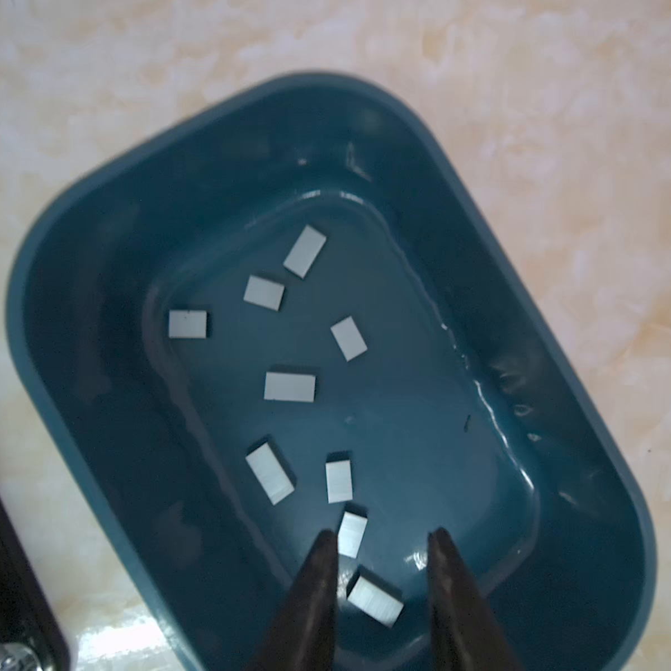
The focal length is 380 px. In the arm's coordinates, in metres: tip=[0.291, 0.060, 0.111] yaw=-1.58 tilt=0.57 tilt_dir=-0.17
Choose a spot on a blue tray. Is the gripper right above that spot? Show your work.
Blue tray: pixel (463, 417)
Going straight down, the gripper lands at: (355, 461)
Offset right in the image ~ 0.057 m
Offset up in the image ~ 0.021 m
Image right, in the arm's axes = (cos(yaw), sin(yaw)) = (cos(-1.58), sin(-1.58)) = (-0.009, -1.000)
Image up, in the arm's axes = (-sin(yaw), cos(yaw)) = (1.000, -0.009)
Move = offset right * image right + offset up * image up = 0.057 * (-0.009, -1.000) + 0.021 * (1.000, -0.009) = (0.020, -0.057) m
Goal = tip + move = (0.291, 0.060) + (0.020, -0.057) = (0.311, 0.003) m
Distance to move = sqrt(0.020**2 + (-0.057)**2) = 0.060 m
Lined up (within 0.02 m)? 0.060 >= 0.02, so no
